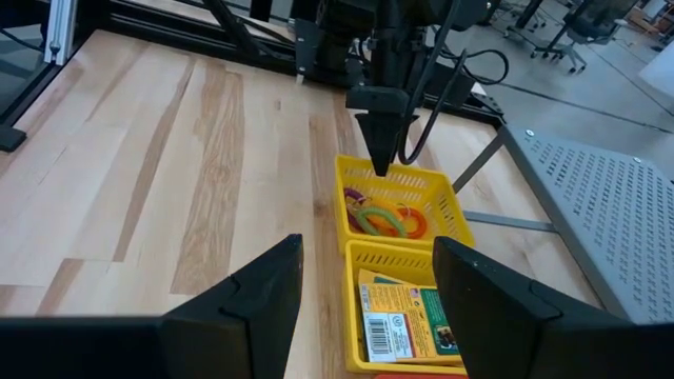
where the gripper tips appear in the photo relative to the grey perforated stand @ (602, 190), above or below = below
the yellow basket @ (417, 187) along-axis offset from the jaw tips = 0.323 meters
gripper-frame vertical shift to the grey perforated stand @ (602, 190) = 0.064 meters down
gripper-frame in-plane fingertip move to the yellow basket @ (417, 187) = 0.093 meters right / 0.098 meters down
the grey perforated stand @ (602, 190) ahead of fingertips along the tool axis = 0.224 meters
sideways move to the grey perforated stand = 0.256 meters right
